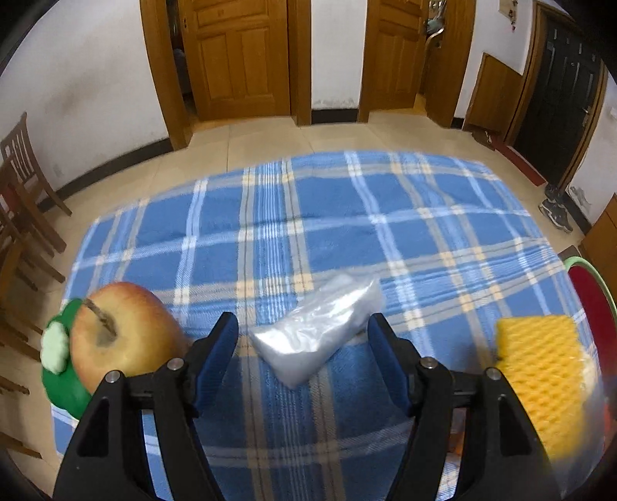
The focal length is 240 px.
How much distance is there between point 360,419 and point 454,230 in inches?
6.54

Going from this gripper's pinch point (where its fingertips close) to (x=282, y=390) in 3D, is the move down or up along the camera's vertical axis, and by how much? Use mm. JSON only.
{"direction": "down", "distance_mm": 39}

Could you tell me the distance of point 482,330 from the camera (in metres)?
0.13

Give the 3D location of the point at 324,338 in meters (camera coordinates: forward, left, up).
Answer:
(0.112, -0.009, -0.041)

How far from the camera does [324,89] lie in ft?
4.27

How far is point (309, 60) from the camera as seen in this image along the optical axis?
110.7cm

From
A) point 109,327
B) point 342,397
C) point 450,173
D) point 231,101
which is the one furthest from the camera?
point 231,101

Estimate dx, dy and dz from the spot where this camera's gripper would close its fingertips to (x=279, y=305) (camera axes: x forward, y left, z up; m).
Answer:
(0.012, 0.016, 0.004)

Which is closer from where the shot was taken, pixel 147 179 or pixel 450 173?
pixel 450 173

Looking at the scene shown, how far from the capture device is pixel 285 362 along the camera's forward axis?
0.10 m

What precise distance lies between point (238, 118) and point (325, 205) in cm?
183.9

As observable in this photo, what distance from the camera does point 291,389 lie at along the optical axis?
11.3cm

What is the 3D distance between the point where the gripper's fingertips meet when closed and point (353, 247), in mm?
65

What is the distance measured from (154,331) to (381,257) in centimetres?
14.7

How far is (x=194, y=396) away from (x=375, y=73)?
7.038ft

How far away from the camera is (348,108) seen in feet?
4.74

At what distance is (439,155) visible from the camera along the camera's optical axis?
0.24 meters

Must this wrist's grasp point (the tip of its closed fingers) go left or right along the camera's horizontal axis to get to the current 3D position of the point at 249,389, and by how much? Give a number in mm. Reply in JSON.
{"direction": "left", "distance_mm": 30}

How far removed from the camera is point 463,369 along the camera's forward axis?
113 millimetres

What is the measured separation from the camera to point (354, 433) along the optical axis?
0.10 m

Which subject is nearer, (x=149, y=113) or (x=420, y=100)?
(x=149, y=113)

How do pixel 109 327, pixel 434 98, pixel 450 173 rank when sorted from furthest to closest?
pixel 434 98 > pixel 450 173 > pixel 109 327

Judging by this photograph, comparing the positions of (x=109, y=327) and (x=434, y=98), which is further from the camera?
(x=434, y=98)

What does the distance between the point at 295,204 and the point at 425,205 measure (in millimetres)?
117

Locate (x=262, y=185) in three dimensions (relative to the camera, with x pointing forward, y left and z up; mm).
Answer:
(208, 39, 64)

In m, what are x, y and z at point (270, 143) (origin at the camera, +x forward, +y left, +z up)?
(1.360, 0.222, 0.701)

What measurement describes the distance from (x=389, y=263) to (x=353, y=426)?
109 mm
